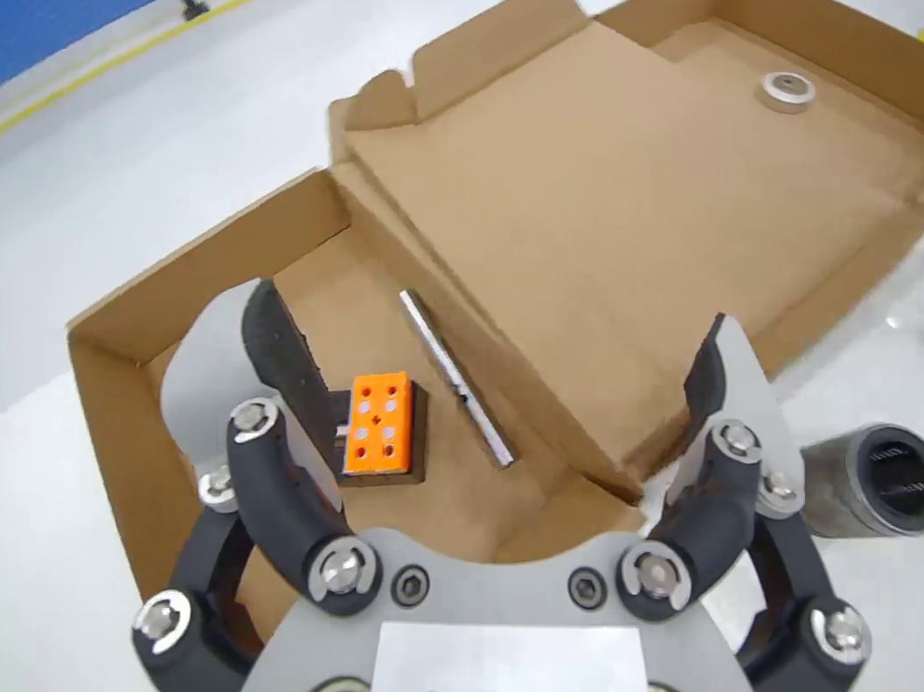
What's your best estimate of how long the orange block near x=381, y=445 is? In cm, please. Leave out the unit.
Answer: 5.6
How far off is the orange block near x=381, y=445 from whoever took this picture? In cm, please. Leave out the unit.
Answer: 23.3
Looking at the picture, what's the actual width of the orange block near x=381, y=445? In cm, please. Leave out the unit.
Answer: 3.5
